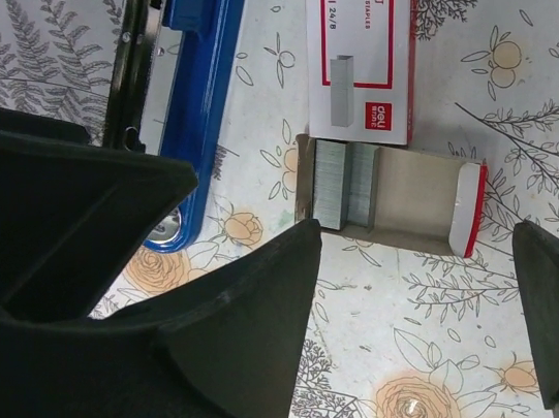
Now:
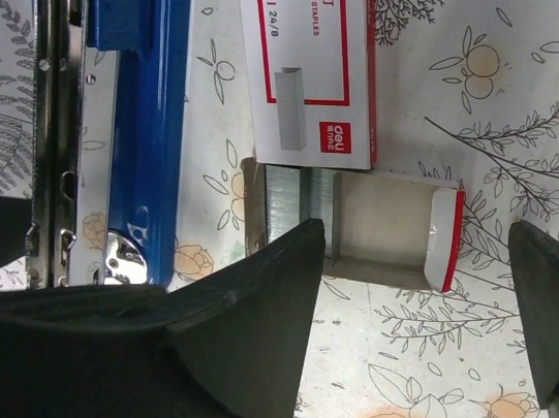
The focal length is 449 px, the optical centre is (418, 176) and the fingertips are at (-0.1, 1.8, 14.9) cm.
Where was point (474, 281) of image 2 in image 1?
[493, 252]
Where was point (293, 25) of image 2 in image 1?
[349, 20]
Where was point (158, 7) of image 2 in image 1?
out of view
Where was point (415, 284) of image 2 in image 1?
[440, 252]
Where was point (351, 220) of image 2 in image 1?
[386, 192]
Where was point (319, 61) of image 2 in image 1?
[368, 50]
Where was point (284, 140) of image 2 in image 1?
[334, 118]
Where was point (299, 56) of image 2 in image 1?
[351, 46]
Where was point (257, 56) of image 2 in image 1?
[317, 45]
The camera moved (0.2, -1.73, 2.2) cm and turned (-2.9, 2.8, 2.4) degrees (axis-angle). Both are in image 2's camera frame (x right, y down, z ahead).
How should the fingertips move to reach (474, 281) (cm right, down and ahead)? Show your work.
Same point in image 1: (493, 252)
Lens distortion: small
Corrected for the turn = (493, 252) rotated by (2.9, -2.8, -2.4) degrees = (473, 226)
Disparity in y = 226 - 281 = -55 px
Pixels from centre = 226 - 176 = 50 px
Depth = (focal length × move down - pixels from centre × move ahead) / disparity = (449 × (-1.73) - 50 × 2.2) / (-55) = (-776.77 - 110) / (-55) = -886.77 / (-55) = 16.1 cm
Right of the camera = (x - centre x) × depth / focal length = (474 - 418) × 16.1 / 449 = 2.0 cm
Down from the camera = (y - centre y) × depth / focal length = (281 - 176) × 16.1 / 449 = 3.8 cm
From the fingertips = (right, down, depth) - fingertips = (2.0, 3.8, 16.1) - (-0.1, 1.8, 14.9) = (2.1, 2.0, 1.2) cm
Would the fingertips close on that exact spot? no
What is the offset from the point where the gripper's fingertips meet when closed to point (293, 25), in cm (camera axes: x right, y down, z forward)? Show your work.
Same point in image 1: (349, 20)
Lens distortion: small
Corrected for the turn = (349, 20) rotated by (2.9, -2.8, -2.4) degrees = (318, -4)
Disparity in y = -4 - 25 = -29 px
Pixels from centre = -4 - 176 = -180 px
Depth = (focal length × move down - pixels from centre × move ahead) / disparity = (449 × (-1.73) - (-180) × 2.2) / (-29) = (-776.77 - (-396)) / (-29) = -380.77 / (-29) = 13.1 cm
Right of the camera = (x - centre x) × depth / focal length = (293 - 418) × 13.1 / 449 = -3.6 cm
Down from the camera = (y - centre y) × depth / focal length = (25 - 176) × 13.1 / 449 = -4.4 cm
From the fingertips = (right, down, depth) - fingertips = (-3.6, -4.4, 13.1) - (-0.1, 1.8, 14.9) = (-3.5, -6.2, -1.8) cm
Would the fingertips close on that exact spot? no
